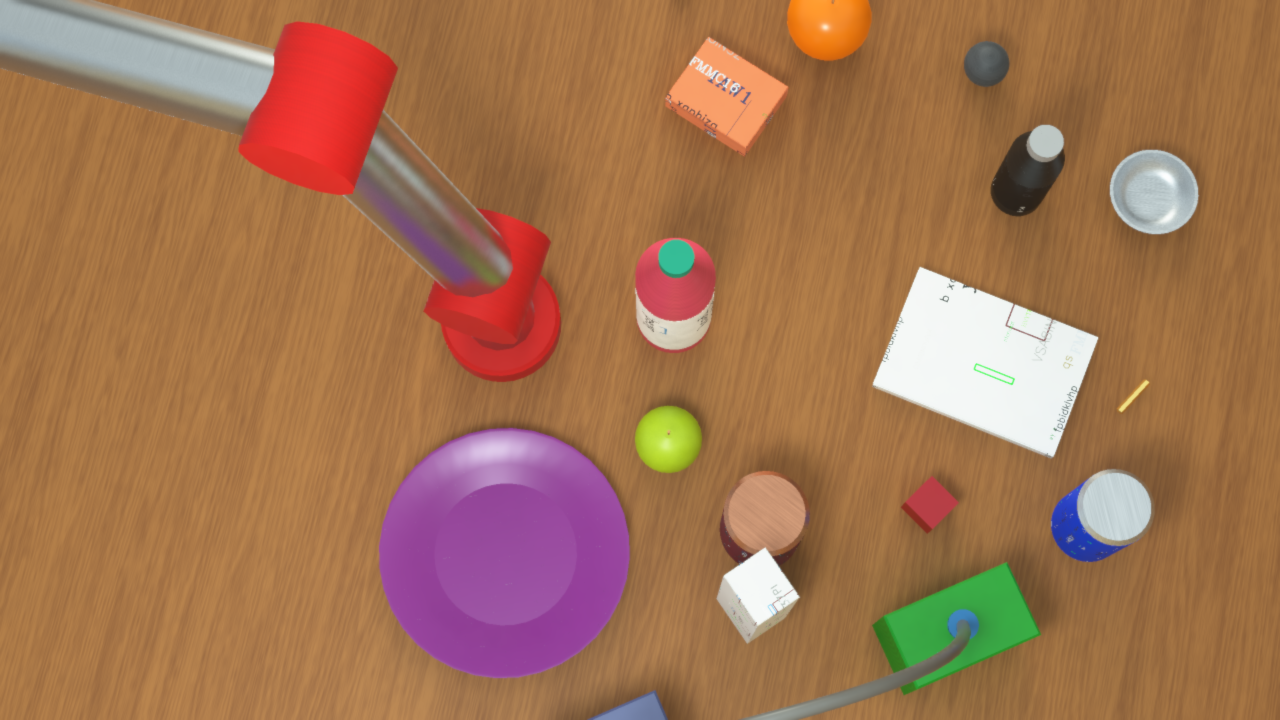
[request] Please determine how far apart the can located at (1103,515) and the ball located at (986,64) are. Measure in m. No need to be exact.
[reply] ~0.5 m.
[request] From the camera's point of view, is the ball located at (986,64) more than 3.9 m away? (Y/N)
[reply] N.
[request] I'd like the distance from the camera to the box located at (726,96). Measure in m. No need to be exact.
[reply] ~1.9 m.
[request] Give an estimate of the distance between the box located at (726,96) and the spot at (439,374). Measure in m. No need to be exact.
[reply] ~0.4 m.
[request] Compute the depth of the can located at (1103,515) in camera coordinates. Measure in m. No need to be exact.
[reply] ~1.7 m.
[request] In this image, is the spot at (606,566) over 1.4 m away from the camera? (Y/N)
[reply] Y.
[request] Give the depth of the spot at (1037,44) relative to the camera. Measure in m. No need to be exact.
[reply] ~1.9 m.
[request] Distance from camera to the spot at (1077,382): does it exceed 1 m? (Y/N)
[reply] Y.
